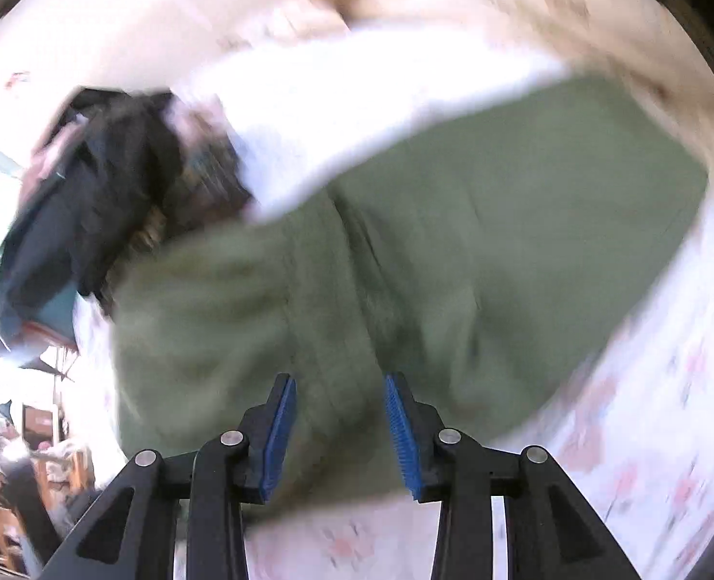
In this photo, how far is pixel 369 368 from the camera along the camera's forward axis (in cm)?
18.2

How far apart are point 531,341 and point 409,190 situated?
0.471ft

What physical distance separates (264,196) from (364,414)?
256mm

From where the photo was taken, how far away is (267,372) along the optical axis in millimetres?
191

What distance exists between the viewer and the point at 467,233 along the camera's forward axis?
19.1 cm

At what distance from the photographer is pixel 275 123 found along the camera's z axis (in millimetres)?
376

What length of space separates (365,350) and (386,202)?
0.382 feet

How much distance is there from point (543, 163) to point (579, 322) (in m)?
0.13

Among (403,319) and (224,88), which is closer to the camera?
(403,319)

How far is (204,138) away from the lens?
0.28 metres

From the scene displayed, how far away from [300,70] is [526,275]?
21.30 inches

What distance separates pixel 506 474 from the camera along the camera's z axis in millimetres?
62

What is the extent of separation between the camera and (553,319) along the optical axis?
150 mm

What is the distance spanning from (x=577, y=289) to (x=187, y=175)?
37.0 cm

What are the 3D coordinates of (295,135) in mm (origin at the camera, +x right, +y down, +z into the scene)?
(-78, -201, 341)

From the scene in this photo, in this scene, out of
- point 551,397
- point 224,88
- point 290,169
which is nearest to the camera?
point 551,397

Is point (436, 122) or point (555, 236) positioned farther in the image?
point (436, 122)

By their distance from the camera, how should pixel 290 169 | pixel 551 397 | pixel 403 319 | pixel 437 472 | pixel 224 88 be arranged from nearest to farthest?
pixel 437 472
pixel 551 397
pixel 403 319
pixel 290 169
pixel 224 88

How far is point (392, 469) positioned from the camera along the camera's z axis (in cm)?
16.1

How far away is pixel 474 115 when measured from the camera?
0.23 m

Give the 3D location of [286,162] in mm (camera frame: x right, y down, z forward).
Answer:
(-84, -154, 325)

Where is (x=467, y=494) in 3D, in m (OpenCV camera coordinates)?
(0.027, 0.048, 0.054)

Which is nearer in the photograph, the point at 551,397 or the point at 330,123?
the point at 551,397
